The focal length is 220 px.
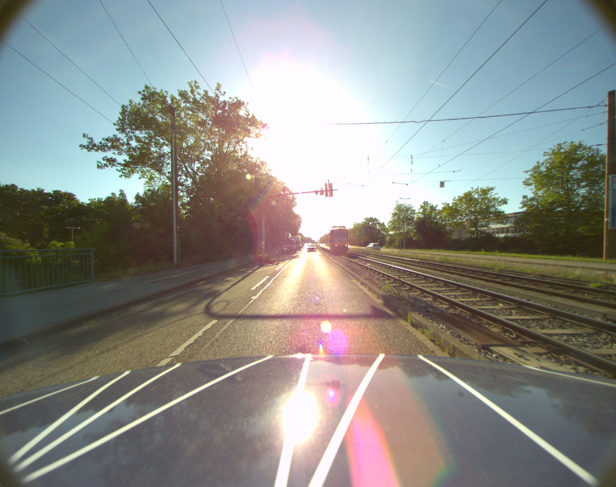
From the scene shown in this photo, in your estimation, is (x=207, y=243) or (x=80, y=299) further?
(x=207, y=243)

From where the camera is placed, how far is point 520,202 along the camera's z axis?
107 feet

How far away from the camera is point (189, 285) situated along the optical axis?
887cm

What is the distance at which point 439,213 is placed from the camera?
48270 mm

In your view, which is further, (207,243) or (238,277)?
(207,243)

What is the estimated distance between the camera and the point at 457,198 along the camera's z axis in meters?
39.0

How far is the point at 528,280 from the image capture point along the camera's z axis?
863 cm

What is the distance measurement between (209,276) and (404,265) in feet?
40.4

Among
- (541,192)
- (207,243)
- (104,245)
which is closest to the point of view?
(104,245)

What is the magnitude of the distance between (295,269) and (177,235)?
887 centimetres

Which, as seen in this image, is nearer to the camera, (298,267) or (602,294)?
(602,294)

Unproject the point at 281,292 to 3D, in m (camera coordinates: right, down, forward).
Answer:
(-0.98, 1.62, 7.60)

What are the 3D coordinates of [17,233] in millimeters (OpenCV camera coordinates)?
(-60105, -2614, 44545)

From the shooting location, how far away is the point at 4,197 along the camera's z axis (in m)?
39.6

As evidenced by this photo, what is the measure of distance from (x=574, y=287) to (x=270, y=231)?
49.5 metres

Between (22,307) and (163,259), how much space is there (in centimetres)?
1032

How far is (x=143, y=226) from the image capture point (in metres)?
15.0

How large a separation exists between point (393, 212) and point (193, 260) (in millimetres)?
57791

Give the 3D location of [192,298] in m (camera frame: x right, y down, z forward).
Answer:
(-3.89, 1.74, 7.21)

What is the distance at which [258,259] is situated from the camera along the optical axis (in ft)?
73.2

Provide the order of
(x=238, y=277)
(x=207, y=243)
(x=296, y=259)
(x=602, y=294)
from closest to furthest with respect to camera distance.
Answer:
(x=602, y=294), (x=238, y=277), (x=207, y=243), (x=296, y=259)

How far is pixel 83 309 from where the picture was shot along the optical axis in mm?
5598

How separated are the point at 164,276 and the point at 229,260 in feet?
34.1
